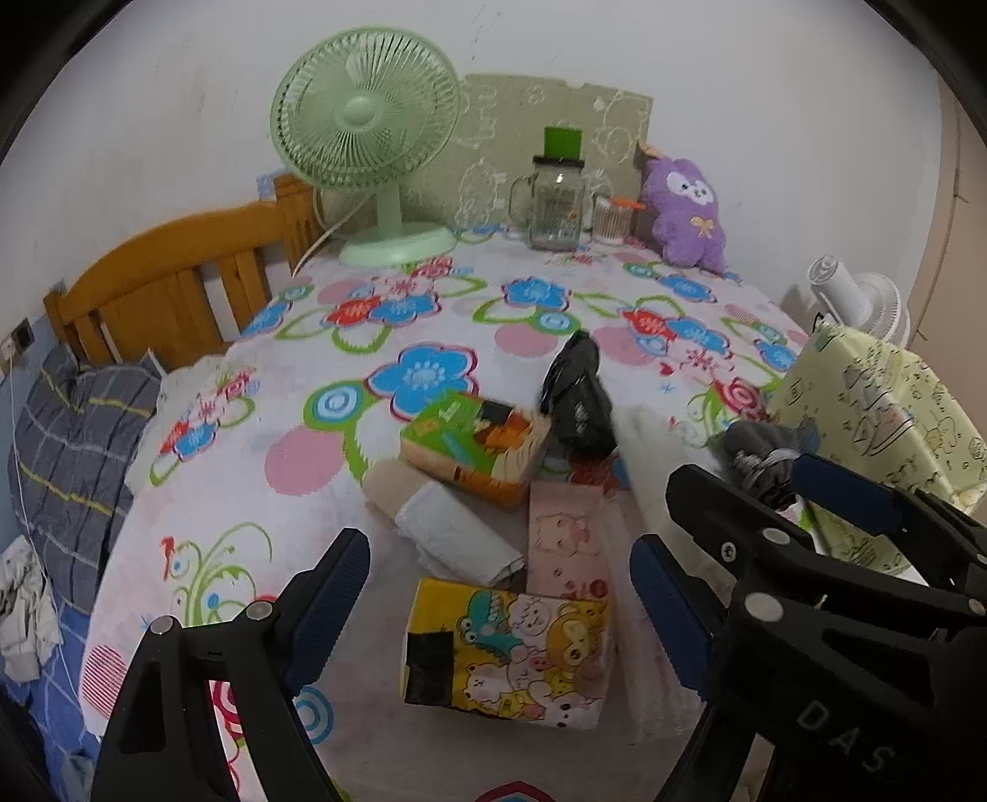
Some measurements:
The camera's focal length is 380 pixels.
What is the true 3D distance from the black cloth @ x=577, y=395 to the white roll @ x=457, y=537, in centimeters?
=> 9.5 cm.
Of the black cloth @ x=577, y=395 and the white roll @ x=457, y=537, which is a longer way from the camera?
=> The black cloth.
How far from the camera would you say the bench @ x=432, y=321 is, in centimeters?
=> 34.0 cm.
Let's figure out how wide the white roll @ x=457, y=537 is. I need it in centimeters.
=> 3.1 cm.
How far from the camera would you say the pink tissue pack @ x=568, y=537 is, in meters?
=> 0.174 m.
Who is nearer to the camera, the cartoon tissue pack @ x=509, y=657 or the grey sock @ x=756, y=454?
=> The cartoon tissue pack.
